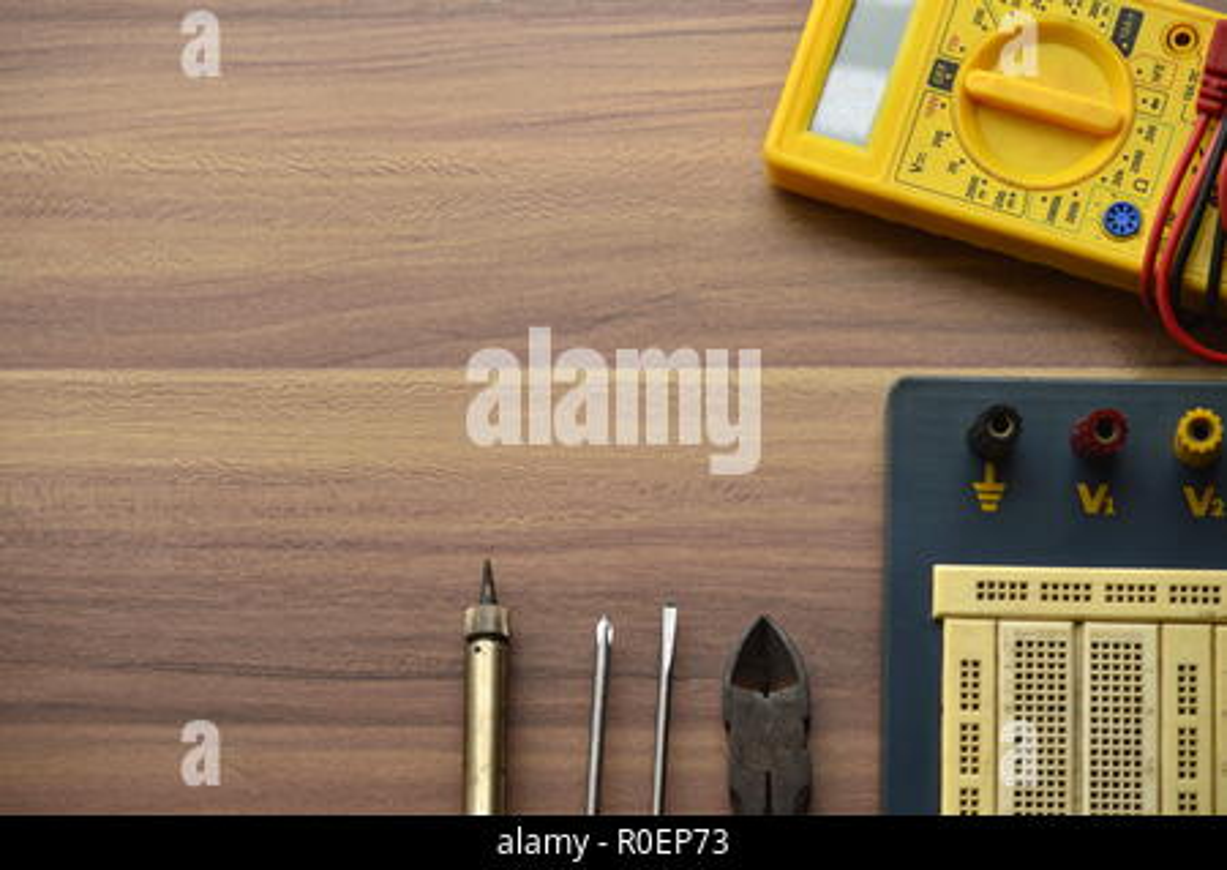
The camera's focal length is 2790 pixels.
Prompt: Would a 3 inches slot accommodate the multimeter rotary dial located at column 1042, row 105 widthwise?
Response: yes

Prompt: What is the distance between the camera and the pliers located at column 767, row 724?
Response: It's 23.2 inches away.

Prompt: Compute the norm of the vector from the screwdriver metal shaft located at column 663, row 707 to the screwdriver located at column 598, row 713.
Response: About 0.5 inches apart.

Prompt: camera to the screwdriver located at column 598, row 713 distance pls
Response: It's about 23.3 inches away.

